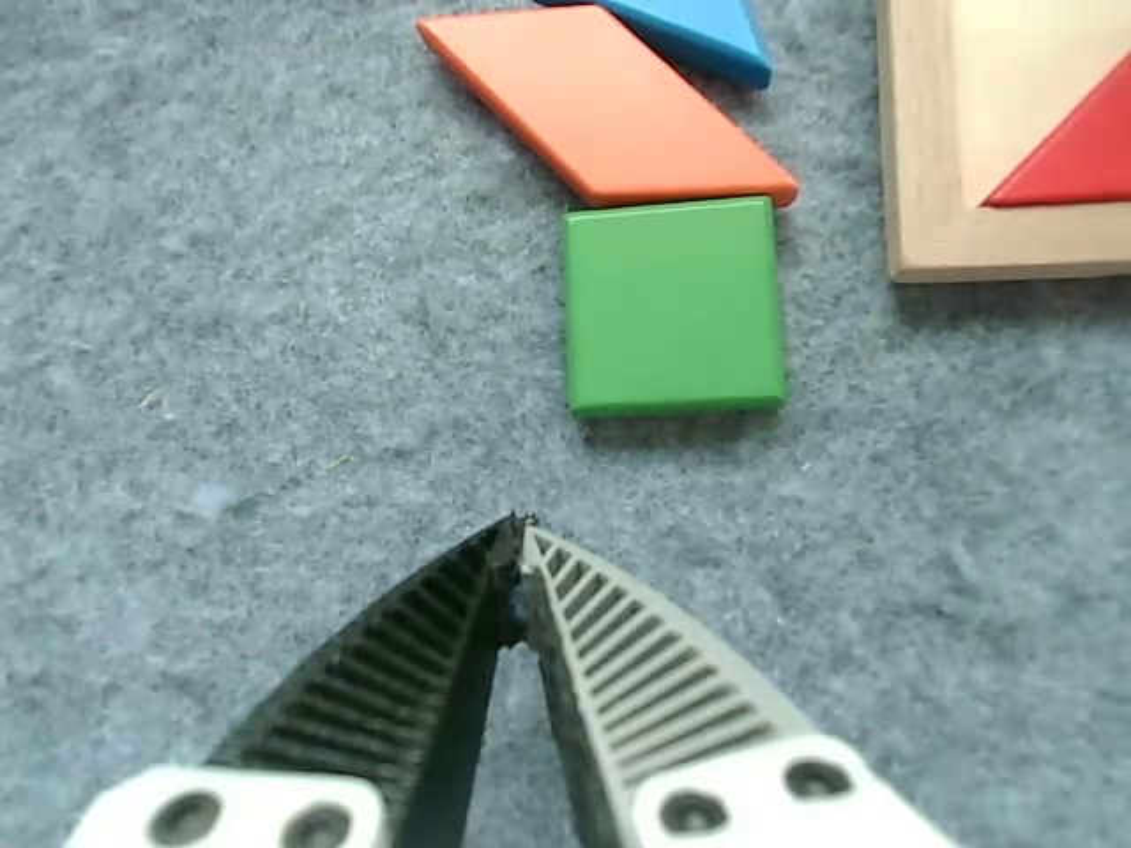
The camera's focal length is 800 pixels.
(1) The green square less wide than 2 centimetres?
a) Yes
b) No
Solution: b
(2) Checking: how far is the light blue triangle at (713, 36) from the green square at (674, 299)?
a) 2.1 centimetres
b) 4.6 centimetres
Solution: b
